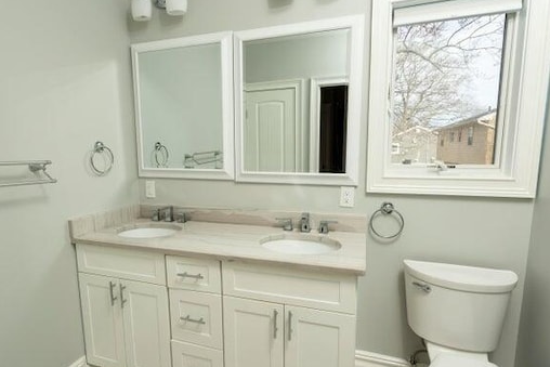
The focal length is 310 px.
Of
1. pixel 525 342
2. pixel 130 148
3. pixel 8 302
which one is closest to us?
pixel 8 302

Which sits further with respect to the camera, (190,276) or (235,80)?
(235,80)

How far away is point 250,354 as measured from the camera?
1.28m

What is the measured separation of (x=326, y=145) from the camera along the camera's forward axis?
5.35 ft

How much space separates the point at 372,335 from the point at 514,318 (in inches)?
25.3

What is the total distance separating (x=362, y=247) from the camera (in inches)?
54.1

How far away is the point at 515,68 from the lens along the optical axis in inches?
57.0

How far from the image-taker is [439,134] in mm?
1609

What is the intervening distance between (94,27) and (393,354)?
7.76 feet

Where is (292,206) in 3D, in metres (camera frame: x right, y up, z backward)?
(0.09, -0.13, -1.70)

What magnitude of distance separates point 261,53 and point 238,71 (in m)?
0.15

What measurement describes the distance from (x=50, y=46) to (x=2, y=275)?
1.03 metres

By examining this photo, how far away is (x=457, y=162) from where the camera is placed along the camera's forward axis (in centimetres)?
160

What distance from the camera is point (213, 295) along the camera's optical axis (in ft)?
4.26

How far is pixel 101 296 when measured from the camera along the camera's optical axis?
4.84 ft

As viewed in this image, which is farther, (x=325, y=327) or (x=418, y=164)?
(x=418, y=164)

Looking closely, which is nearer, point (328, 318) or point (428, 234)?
point (328, 318)

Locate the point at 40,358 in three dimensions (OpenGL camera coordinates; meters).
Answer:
(-1.09, -0.82, -1.31)

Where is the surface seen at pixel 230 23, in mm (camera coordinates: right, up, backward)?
(-252, 872, -1679)

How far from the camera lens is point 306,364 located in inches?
48.4

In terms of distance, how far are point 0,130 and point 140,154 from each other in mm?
783

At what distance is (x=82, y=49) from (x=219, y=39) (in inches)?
27.8

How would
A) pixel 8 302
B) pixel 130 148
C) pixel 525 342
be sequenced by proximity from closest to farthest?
1. pixel 8 302
2. pixel 525 342
3. pixel 130 148
